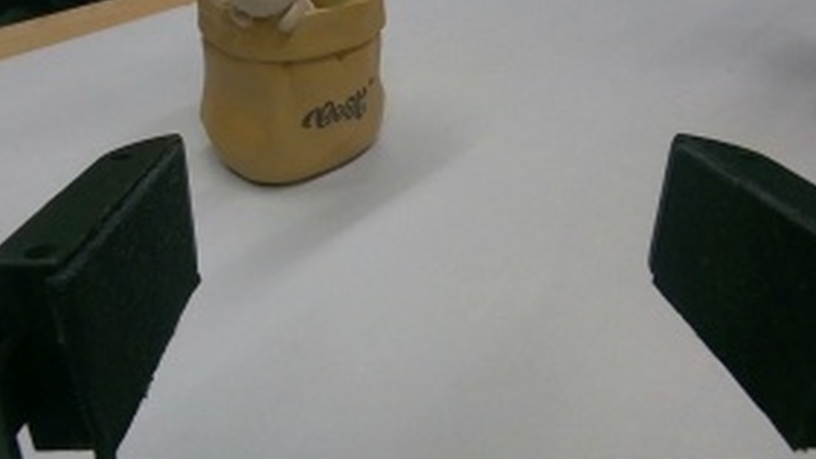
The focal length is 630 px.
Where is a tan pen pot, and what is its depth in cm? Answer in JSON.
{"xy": [291, 97], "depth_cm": 25.7}
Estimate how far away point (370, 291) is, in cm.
23.6
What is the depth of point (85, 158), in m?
0.299
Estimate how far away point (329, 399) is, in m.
0.199
